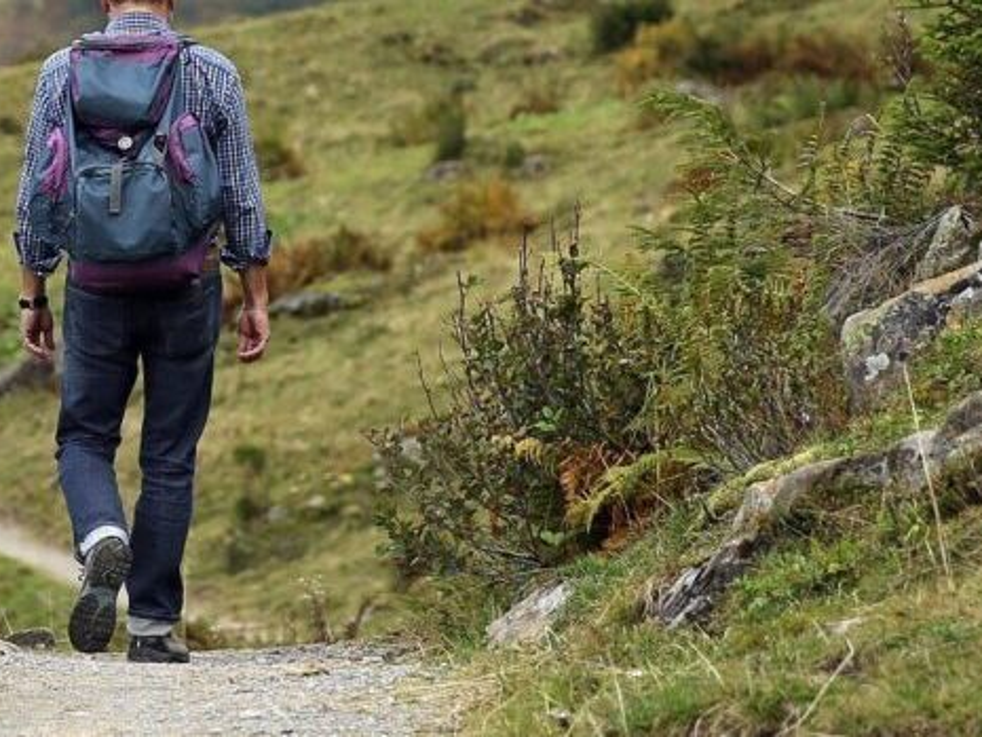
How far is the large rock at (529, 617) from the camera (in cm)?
1374.2
